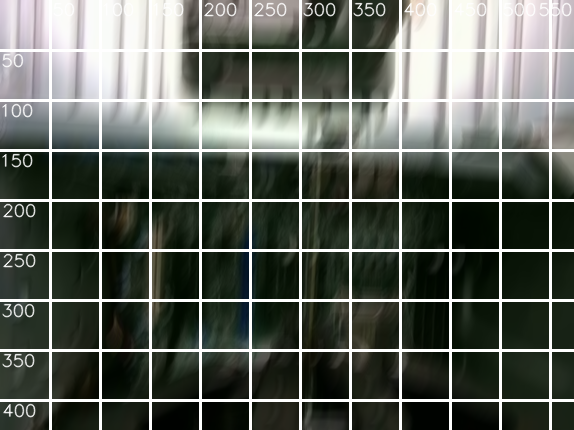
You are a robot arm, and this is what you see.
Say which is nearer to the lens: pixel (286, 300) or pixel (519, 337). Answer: pixel (519, 337)
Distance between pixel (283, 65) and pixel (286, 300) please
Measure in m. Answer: 0.214 m
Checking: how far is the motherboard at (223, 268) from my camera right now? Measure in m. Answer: 0.329 m
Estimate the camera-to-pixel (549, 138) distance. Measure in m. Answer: 0.195 m
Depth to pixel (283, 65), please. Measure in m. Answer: 0.314 m
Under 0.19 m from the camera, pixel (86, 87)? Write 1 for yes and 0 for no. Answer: 0
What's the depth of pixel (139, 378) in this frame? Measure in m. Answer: 0.324 m
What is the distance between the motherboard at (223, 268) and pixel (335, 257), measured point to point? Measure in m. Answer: 0.106 m
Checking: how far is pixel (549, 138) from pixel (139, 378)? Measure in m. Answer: 0.366 m
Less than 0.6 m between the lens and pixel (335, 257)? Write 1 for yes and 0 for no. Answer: 1
